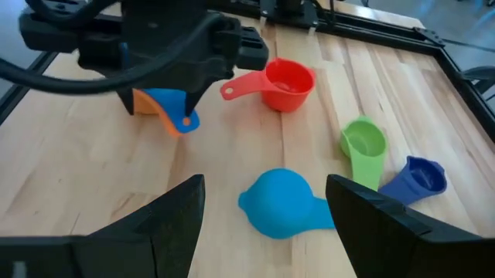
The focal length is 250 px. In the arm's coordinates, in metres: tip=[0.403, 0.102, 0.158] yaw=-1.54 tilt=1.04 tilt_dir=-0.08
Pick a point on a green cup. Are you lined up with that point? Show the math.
Green cup: at (363, 140)
Going straight down, the gripper lands at: (225, 268)
Gap right in the picture ≈ 0.187 m
Gap up in the picture ≈ 0.170 m
Picture right, in the arm's axes = (cos(yaw), sin(yaw)) = (cos(-1.54), sin(-1.54)) = (0.031, -1.000)
Picture up, in the arm's axes = (-sin(yaw), cos(yaw)) = (1.000, 0.031)
Move = gap right * picture right + gap up * picture up = 0.187 * (0.031, -1.000) + 0.170 * (1.000, 0.031) = (0.176, -0.182) m
Goal = tip + move = (0.403, 0.102) + (0.176, -0.182) = (0.579, -0.080) m
Distance to move = sqrt(0.176^2 + (-0.182)^2) = 0.253 m
Lined up (within 0.02 m)? 0.253 >= 0.02, so no
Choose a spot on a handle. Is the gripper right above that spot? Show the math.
Handle: at (250, 83)
Going straight down, the gripper lands at: (225, 268)
Gap right in the picture ≈ 0.017 m
Gap up in the picture ≈ 0.220 m
Picture right, in the arm's axes = (cos(yaw), sin(yaw)) = (cos(-1.54), sin(-1.54)) = (0.031, -1.000)
Picture up, in the arm's axes = (-sin(yaw), cos(yaw)) = (1.000, 0.031)
Move = gap right * picture right + gap up * picture up = 0.017 * (0.031, -1.000) + 0.220 * (1.000, 0.031) = (0.221, -0.010) m
Goal = tip + move = (0.403, 0.102) + (0.221, -0.010) = (0.624, 0.092) m
Distance to move = sqrt(0.221^2 + (-0.010)^2) = 0.221 m
Lined up (within 0.02 m)? 0.221 >= 0.02, so no
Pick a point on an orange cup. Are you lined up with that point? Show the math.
Orange cup: at (284, 82)
Going straight down, the gripper lands at: (225, 268)
Gap right in the picture ≈ 0.077 m
Gap up in the picture ≈ 0.272 m
Picture right, in the arm's axes = (cos(yaw), sin(yaw)) = (cos(-1.54), sin(-1.54)) = (0.031, -1.000)
Picture up, in the arm's axes = (-sin(yaw), cos(yaw)) = (1.000, 0.031)
Move = gap right * picture right + gap up * picture up = 0.077 * (0.031, -1.000) + 0.272 * (1.000, 0.031) = (0.274, -0.069) m
Goal = tip + move = (0.403, 0.102) + (0.274, -0.069) = (0.677, 0.033) m
Distance to move = sqrt(0.274^2 + (-0.069)^2) = 0.283 m
Lined up (within 0.02 m)? 0.283 >= 0.02, so no
